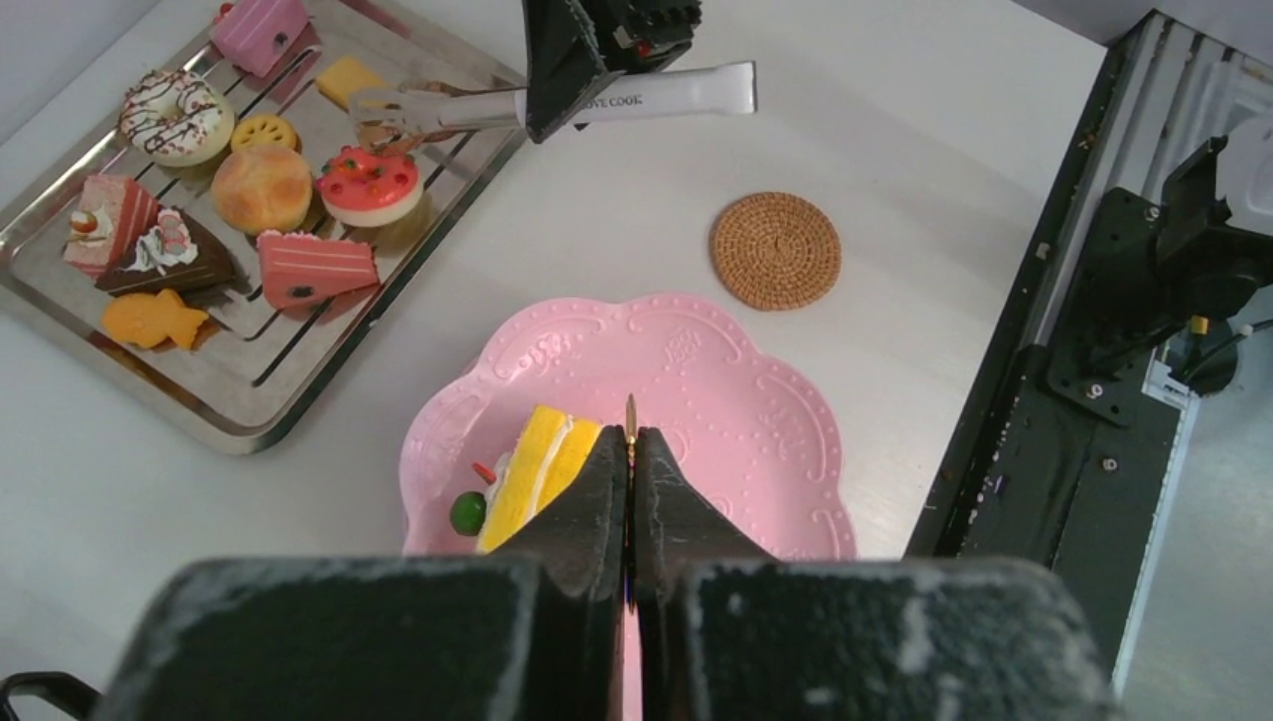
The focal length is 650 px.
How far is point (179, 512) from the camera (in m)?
0.406
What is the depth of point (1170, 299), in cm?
42.8
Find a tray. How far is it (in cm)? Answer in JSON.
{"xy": [236, 389], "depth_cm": 43.1}
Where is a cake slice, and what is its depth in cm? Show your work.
Position in the image: (315, 269)
Edges: (314, 236), (323, 299)
Size in the image = sqrt((323 - 314)**2 + (299 - 236)**2) = 64 px
True size ~ 4.2 cm
Depth = focal length * true size / size in the image = 650 * 4.2 / 64 = 42.7 cm
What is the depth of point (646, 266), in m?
0.482
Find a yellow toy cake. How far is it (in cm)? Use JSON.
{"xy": [545, 436], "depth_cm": 20.9}
